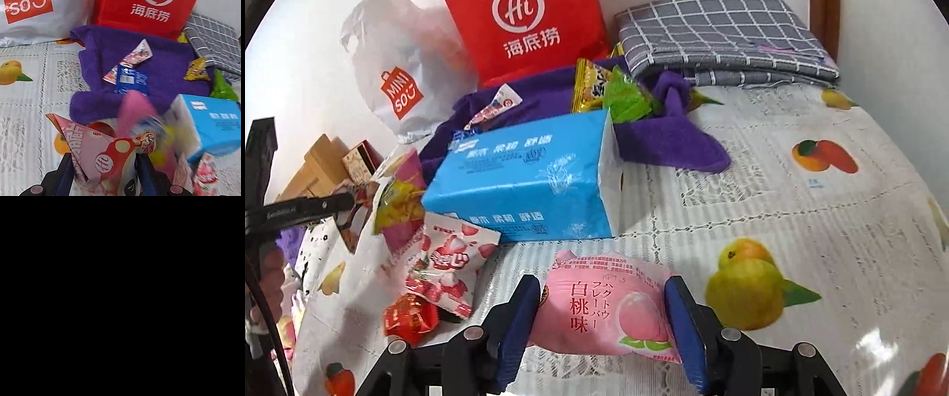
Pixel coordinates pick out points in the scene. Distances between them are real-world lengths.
A straight line from the point at [11, 119] to the point at [34, 18] would be 191 millimeters long.
Measured from the camera, the pink-and-red Hi snack bag located at [108, 159] is 97 millimeters away.
The purple towel located at [163, 52] appears at a camera distance of 411 millimeters.
Of the pair the point at [24, 0] and the point at [231, 8], the one farther out is the point at [231, 8].
The depth at the point at [130, 59] is 304 millimeters.
The depth of the point at [34, 18] is 258 millimeters.
The actual distance between the pink-and-red Hi snack bag located at [108, 159] and the point at [130, 59] is close to 235 millimeters.
The distance from the camera to the point at [204, 126] comes out to 205 millimeters.
